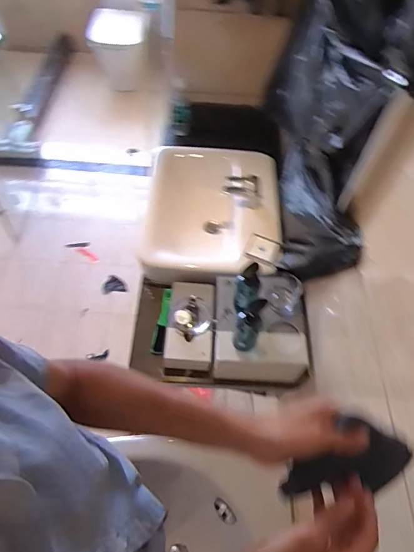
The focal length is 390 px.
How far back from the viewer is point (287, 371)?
0.99m

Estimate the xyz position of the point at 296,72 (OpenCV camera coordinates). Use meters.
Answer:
(0.233, -0.531, 1.029)

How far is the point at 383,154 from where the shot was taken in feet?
2.23

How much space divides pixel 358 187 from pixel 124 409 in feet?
1.89

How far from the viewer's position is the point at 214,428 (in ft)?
1.45

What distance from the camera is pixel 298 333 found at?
3.362 ft

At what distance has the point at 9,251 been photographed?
2.30 metres

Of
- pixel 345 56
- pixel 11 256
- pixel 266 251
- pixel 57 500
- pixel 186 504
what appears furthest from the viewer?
pixel 11 256

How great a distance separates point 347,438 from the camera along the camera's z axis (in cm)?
42.2

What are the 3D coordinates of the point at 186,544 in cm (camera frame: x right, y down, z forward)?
(-7.3, 93.0, 136.0)

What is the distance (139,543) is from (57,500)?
0.566 feet

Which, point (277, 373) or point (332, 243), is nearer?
point (332, 243)

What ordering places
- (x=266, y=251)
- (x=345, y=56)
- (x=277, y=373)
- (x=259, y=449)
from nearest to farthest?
(x=259, y=449) → (x=345, y=56) → (x=277, y=373) → (x=266, y=251)

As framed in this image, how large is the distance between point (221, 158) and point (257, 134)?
0.730ft

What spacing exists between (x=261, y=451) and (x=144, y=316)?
2.715 feet

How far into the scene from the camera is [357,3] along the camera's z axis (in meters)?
0.79

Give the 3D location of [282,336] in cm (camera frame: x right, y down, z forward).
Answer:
(19.6, 15.6, 101.5)

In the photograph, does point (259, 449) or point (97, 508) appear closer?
point (97, 508)

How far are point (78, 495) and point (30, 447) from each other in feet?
0.18

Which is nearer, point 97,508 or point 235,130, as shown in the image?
point 97,508

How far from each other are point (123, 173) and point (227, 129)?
127.2 cm

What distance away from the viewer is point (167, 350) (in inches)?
41.48

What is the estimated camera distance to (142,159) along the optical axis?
2.70 metres
